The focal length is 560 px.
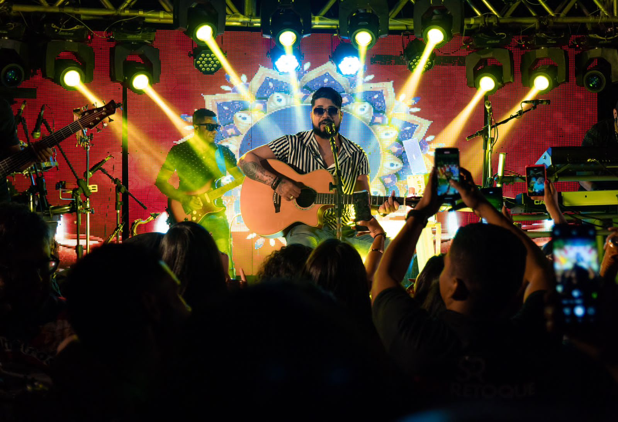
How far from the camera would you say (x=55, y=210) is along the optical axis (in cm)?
686

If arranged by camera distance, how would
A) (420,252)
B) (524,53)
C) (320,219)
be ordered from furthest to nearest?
(524,53)
(420,252)
(320,219)

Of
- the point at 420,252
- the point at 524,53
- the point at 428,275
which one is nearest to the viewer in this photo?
the point at 428,275

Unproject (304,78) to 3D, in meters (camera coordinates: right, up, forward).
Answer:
(-0.06, 1.93, 8.11)

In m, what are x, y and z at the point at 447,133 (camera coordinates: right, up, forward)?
(2.05, 1.15, 8.23)

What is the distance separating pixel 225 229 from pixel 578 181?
3788 mm

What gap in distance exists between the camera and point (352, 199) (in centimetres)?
506

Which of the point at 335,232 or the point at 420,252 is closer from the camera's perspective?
the point at 335,232

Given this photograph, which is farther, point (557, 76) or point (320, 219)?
point (557, 76)

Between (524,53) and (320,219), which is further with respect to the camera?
(524,53)

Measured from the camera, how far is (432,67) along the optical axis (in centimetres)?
809

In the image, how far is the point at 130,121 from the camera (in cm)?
795

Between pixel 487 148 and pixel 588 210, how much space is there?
1878 mm

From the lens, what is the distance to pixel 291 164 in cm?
570

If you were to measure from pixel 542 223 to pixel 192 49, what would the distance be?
18.7 feet

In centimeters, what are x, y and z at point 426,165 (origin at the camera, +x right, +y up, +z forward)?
(174, 67, 818)

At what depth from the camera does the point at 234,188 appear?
7.88 meters

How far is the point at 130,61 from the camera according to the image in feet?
24.7

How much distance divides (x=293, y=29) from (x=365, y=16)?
0.88 m

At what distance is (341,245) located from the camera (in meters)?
2.30

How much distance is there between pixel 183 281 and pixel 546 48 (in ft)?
23.4

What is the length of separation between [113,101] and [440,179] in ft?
15.8

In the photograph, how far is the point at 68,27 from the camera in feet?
23.7
